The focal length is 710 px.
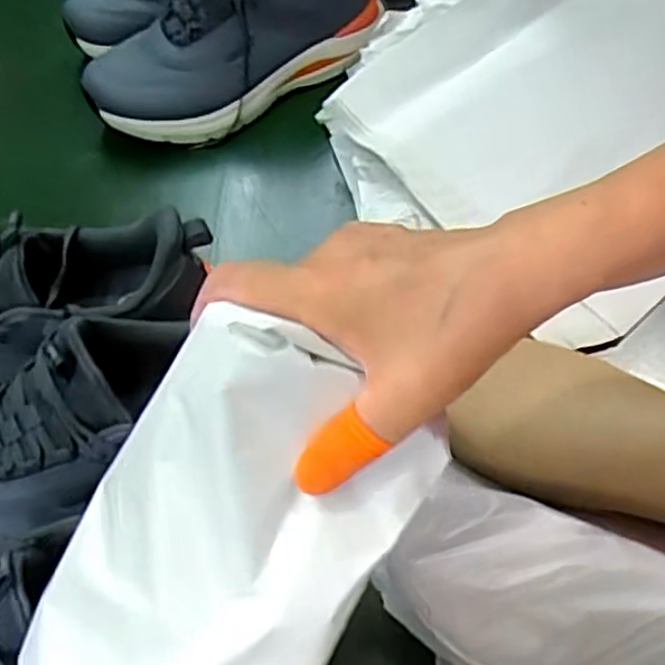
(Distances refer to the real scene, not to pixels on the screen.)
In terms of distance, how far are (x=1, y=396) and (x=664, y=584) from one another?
1.441 feet

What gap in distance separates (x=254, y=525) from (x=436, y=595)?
0.193 m

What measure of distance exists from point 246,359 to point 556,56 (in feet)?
1.943

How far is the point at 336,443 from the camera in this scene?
0.869ft

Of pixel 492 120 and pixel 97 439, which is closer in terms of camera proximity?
pixel 97 439

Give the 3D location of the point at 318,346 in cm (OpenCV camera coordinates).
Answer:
(-0.5, 0.6, 26.6)

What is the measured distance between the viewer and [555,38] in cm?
71.1

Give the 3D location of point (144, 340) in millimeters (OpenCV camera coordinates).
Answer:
(-133, 7, 525)

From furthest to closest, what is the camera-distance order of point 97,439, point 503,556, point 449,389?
point 97,439
point 503,556
point 449,389

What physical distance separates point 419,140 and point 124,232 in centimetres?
27.6

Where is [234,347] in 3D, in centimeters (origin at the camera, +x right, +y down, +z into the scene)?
(-3.4, 0.6, 25.5)

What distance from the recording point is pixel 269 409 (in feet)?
0.868

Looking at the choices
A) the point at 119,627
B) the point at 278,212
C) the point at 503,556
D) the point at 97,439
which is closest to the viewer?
the point at 119,627

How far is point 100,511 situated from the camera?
319 mm

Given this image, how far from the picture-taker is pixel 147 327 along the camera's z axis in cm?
52.2

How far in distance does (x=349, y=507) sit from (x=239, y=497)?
44mm

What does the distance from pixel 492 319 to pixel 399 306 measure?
1.37 inches

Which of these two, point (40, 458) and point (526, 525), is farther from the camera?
point (40, 458)

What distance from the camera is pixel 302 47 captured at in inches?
29.10

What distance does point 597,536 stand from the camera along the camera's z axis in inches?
16.00

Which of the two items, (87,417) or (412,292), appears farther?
(87,417)

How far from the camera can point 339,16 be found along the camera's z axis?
2.467 feet

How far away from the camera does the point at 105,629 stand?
11.94 inches
